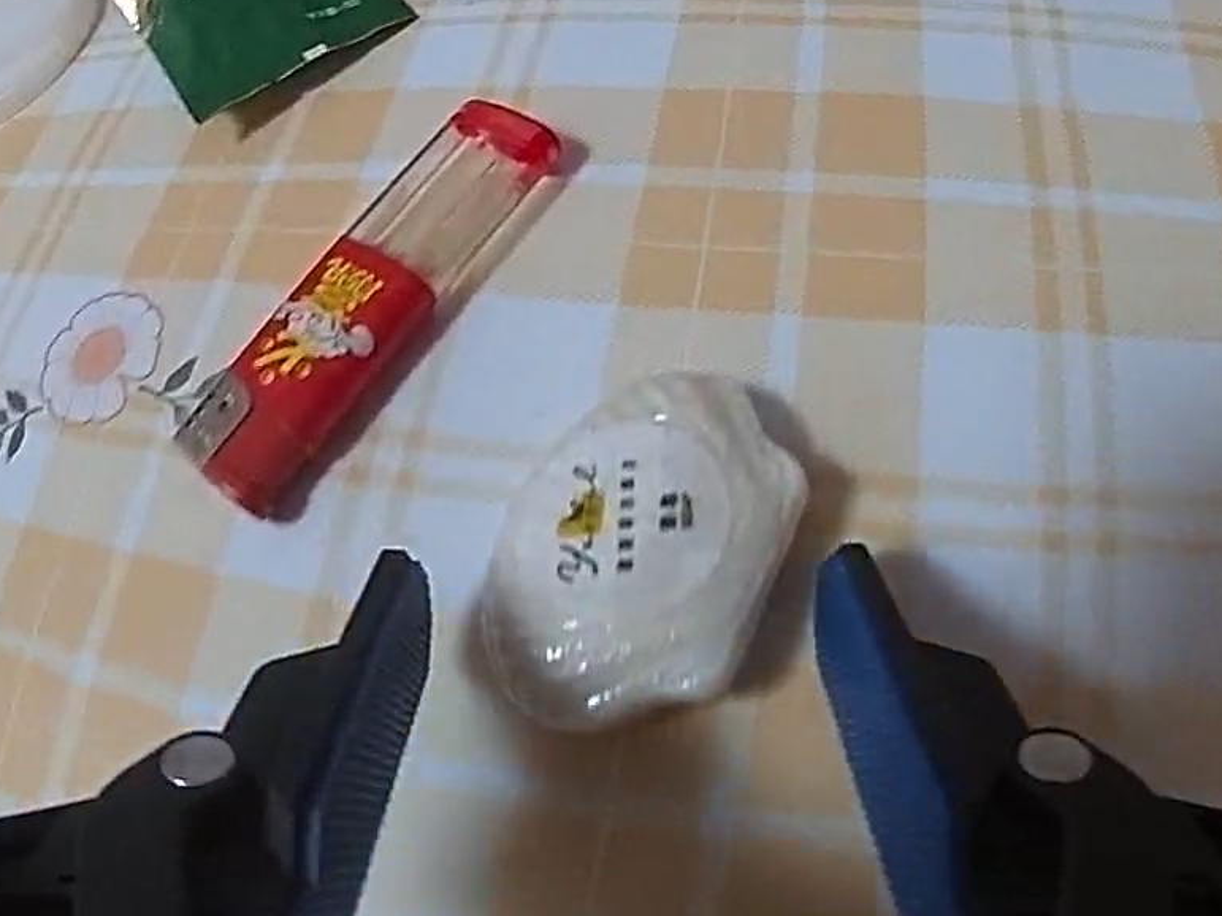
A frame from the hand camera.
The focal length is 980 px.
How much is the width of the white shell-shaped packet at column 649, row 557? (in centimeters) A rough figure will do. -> Just about 4 centimetres.
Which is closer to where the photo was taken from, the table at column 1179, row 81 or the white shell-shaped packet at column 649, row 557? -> The white shell-shaped packet, by the look of it.
